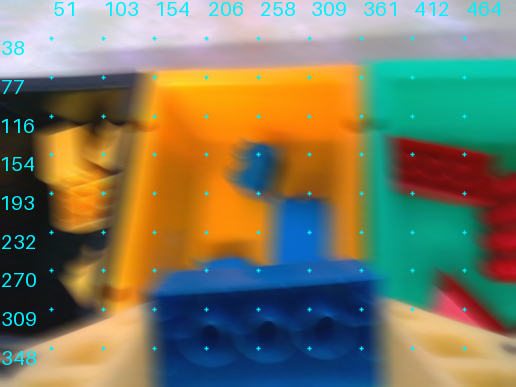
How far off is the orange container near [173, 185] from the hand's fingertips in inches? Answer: 4.8 inches
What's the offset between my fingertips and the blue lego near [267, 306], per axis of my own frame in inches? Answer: 0.0 inches right, 0.5 inches up, 0.3 inches back
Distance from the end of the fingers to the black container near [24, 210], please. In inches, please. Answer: 8.8 inches
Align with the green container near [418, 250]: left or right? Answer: Right
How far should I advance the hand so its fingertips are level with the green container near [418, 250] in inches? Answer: 4.0 inches
